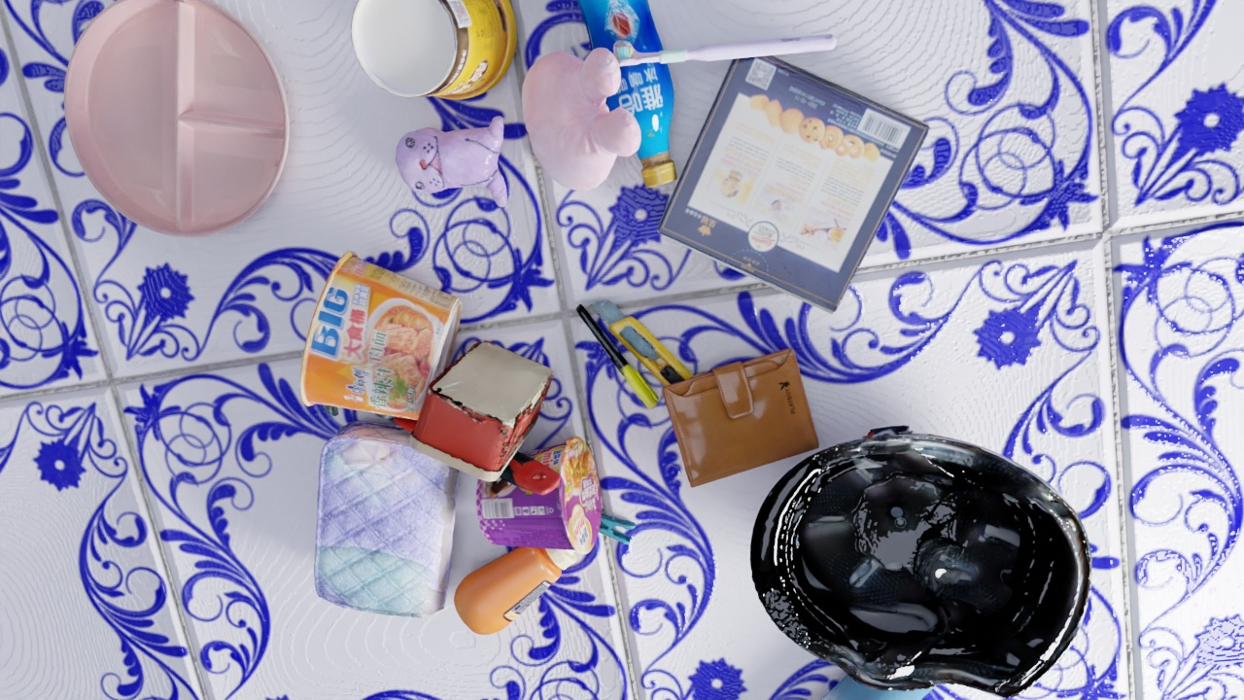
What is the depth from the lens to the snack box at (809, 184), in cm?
79.8
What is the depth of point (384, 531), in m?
0.87
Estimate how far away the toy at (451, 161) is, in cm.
83.6
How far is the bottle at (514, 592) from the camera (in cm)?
91.5
